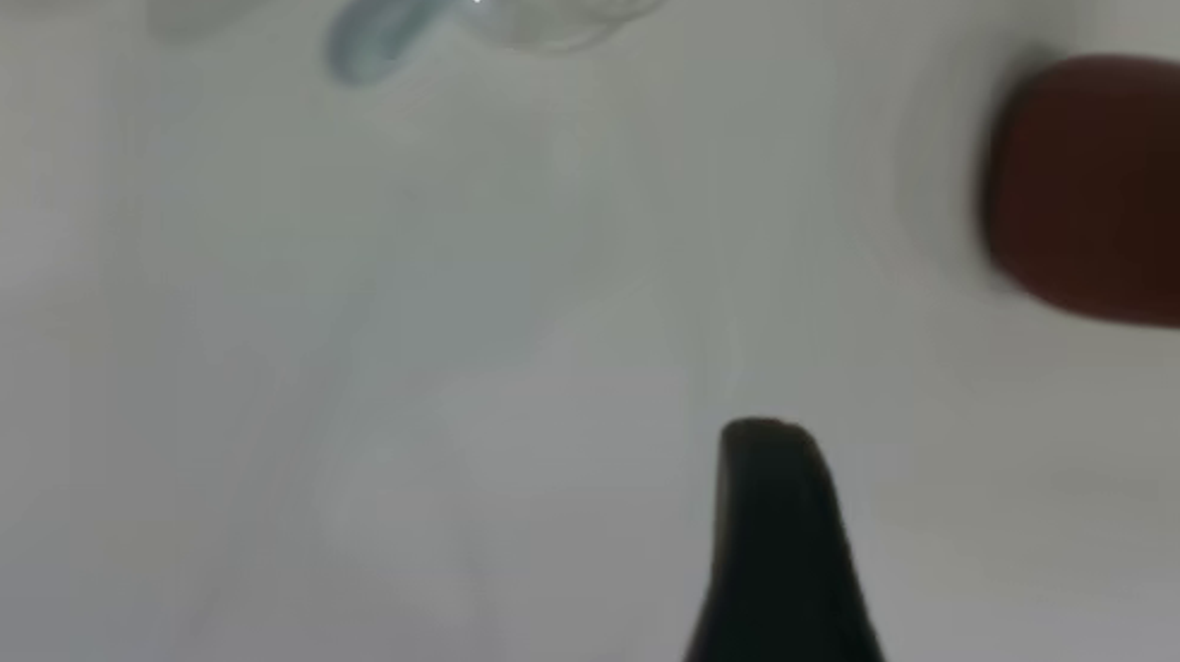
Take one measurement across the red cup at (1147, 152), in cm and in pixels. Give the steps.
Actual span ≈ 8.6 cm
Endpoints: (1135, 322), (1155, 61)
Apparent span = √((1155 - 1135)² + (322 - 61)²) = 262 px
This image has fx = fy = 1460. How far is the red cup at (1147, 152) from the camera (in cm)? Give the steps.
Depth = focal length × actual span / apparent span = 1460 × 8.6 / 262 = 47.9 cm
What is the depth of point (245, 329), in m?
0.29
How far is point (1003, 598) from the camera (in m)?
0.57
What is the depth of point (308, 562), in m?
0.32
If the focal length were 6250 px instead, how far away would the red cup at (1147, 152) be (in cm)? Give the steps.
Depth = focal length × actual span / apparent span = 6250 × 8.6 / 262 = 205.2 cm
